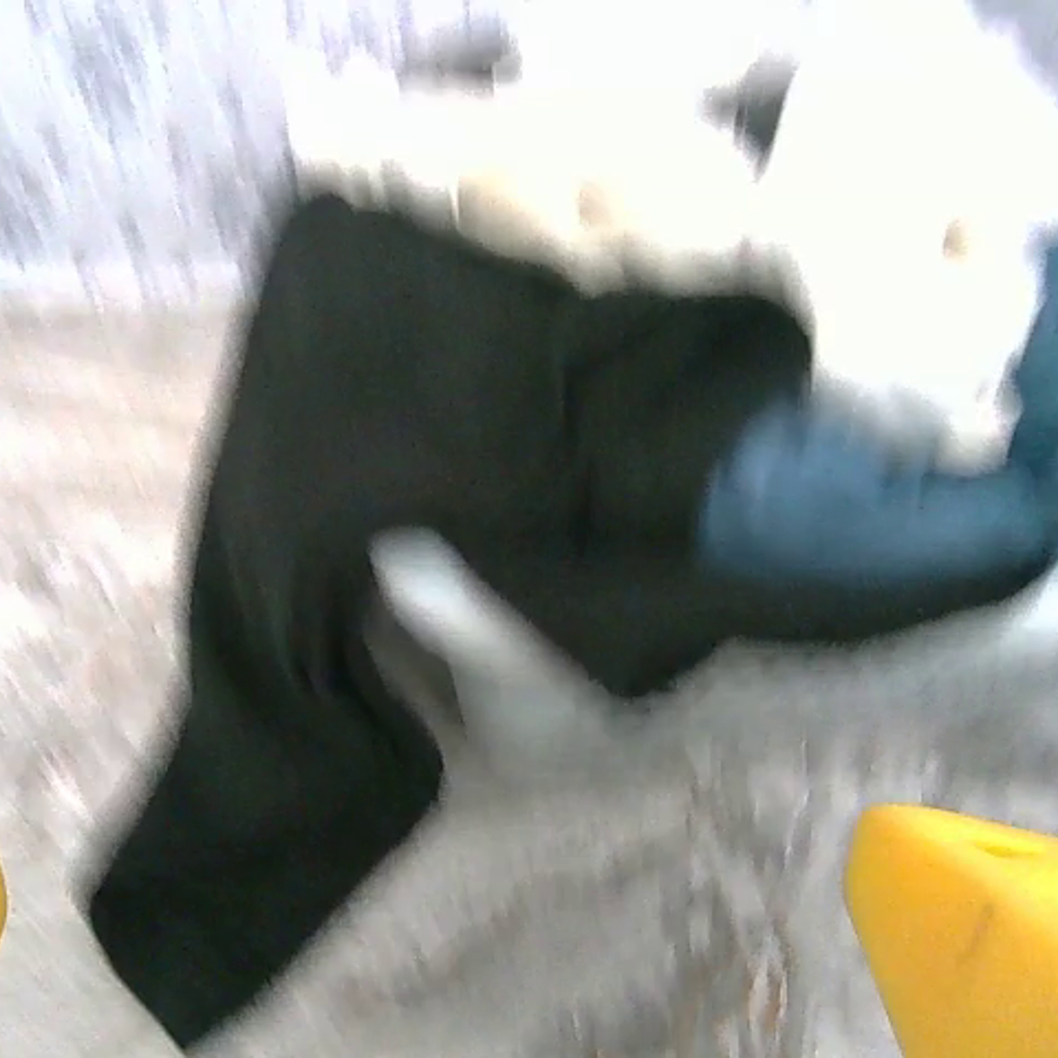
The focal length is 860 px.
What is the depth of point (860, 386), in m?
0.192
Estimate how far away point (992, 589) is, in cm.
15.6
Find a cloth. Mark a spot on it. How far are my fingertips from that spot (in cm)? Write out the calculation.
Where the fingertips would meet: at (424, 855), depth ≈ 9.3 cm
Cloth: at (812, 501), depth ≈ 16.6 cm
Ahead = object depth − fingertip depth = 16.6 − 9.3 = 7.3 cm
Right of the fingertips ≈ 7.6 cm
Down from the fingertips ≈ -4.1 cm
Distance = √(ahead² + right² + down²) = √(7.3² + 7.6² + (-4.1)²) = 11.3 cm
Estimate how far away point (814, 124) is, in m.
0.254
